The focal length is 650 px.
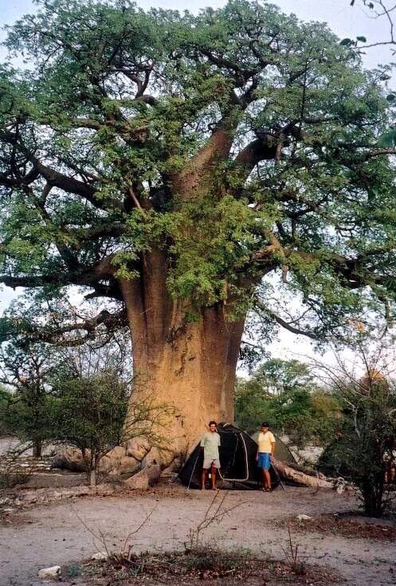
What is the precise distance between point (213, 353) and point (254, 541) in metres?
7.92

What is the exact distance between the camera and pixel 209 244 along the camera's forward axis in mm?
13246

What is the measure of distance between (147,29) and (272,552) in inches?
442

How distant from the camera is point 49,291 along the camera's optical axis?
15.3 metres

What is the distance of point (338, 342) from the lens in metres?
14.1

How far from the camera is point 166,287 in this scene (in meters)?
14.6

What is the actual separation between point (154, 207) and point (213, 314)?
2882mm

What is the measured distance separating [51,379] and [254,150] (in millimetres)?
7496

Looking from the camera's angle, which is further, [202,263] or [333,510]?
[202,263]

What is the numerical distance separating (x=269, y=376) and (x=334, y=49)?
41.1ft

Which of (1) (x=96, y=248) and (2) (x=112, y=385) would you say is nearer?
(2) (x=112, y=385)

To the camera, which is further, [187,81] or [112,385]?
[187,81]

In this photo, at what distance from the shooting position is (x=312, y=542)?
7588mm

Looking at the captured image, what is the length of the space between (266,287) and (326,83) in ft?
14.9

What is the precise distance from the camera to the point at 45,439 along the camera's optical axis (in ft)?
39.0

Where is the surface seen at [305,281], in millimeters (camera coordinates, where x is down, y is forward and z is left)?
(-230, 13119, -2153)

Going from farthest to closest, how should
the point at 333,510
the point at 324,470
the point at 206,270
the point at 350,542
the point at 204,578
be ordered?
the point at 324,470 → the point at 206,270 → the point at 333,510 → the point at 350,542 → the point at 204,578

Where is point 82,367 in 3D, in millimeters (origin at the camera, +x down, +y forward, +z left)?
(1313, 11448, 2036)

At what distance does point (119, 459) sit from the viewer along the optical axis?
13929mm

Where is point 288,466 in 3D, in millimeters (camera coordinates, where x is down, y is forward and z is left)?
(3897, 14599, -2014)

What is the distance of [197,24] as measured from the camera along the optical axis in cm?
1508

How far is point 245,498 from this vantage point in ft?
40.6

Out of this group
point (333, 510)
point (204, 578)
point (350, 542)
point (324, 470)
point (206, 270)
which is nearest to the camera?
point (204, 578)
